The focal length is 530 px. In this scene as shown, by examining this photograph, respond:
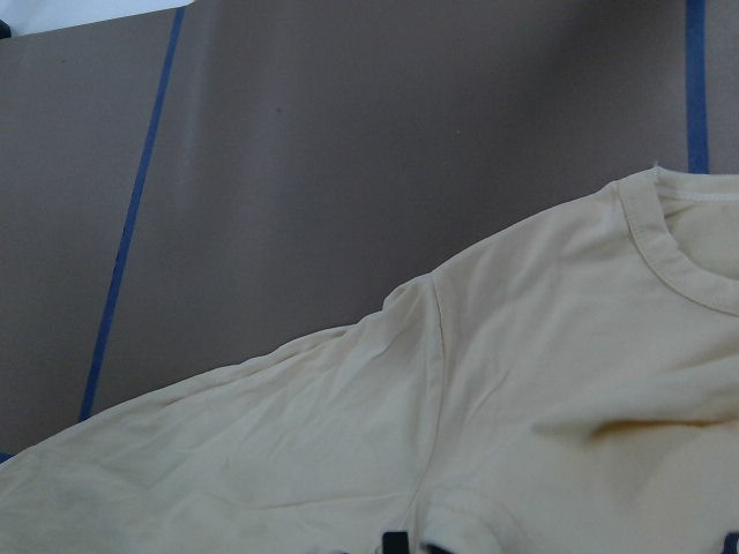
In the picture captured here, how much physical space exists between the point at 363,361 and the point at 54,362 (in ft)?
0.844

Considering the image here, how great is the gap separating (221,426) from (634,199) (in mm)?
289

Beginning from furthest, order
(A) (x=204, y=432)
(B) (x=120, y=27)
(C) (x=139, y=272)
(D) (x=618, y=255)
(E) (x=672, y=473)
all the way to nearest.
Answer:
(B) (x=120, y=27) > (C) (x=139, y=272) > (A) (x=204, y=432) > (D) (x=618, y=255) > (E) (x=672, y=473)

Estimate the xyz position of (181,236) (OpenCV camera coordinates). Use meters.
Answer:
(-0.144, -0.030, 0.407)

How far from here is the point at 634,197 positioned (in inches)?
11.76

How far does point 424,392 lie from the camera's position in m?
0.311

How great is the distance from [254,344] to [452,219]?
15.6 cm

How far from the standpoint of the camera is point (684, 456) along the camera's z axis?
0.837 ft

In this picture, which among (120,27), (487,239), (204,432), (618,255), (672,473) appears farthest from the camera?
(120,27)

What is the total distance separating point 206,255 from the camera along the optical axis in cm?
39.5

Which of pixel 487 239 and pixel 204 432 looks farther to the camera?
pixel 204 432

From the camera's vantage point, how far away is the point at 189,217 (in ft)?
1.343

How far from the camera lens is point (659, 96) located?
0.314m

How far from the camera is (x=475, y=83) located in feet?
1.172

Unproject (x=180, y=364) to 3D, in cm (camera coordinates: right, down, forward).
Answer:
(-13.5, 6.3, 37.8)

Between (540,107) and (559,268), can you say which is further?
(540,107)

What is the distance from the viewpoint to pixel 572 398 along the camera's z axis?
0.923 feet

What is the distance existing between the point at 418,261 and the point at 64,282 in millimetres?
298

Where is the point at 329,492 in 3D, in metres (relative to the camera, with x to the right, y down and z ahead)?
(-0.024, 0.128, 0.315)

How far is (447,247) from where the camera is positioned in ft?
1.090

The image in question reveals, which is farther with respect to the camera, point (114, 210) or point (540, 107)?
point (114, 210)

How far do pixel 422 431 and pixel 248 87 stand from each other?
0.968 feet

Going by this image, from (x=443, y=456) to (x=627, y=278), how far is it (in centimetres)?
14.0
